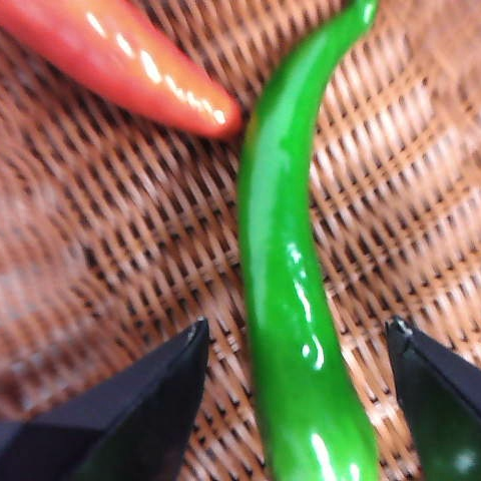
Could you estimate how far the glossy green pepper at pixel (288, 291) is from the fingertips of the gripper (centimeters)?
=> 1.4
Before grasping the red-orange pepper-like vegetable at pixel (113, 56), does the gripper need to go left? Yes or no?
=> Yes.
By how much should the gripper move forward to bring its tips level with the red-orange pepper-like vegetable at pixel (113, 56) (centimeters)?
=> 2.1
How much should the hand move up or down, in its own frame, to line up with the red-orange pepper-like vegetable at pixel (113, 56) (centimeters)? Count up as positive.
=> 7.5
